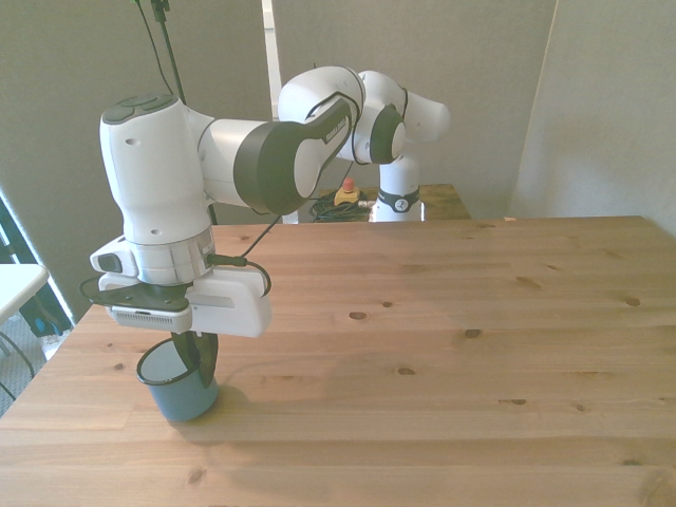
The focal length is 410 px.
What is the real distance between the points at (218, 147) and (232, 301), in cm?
16.3
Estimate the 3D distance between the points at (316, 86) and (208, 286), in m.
0.325
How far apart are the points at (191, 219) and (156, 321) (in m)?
0.148
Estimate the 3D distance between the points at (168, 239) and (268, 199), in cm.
10.5
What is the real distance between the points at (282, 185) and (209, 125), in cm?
11.7
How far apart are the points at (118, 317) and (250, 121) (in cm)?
28.1
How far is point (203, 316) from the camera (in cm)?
46.1
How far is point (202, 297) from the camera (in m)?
0.452
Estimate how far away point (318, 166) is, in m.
0.452
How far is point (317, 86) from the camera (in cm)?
58.0
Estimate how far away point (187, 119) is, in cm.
39.5
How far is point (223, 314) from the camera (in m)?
0.453
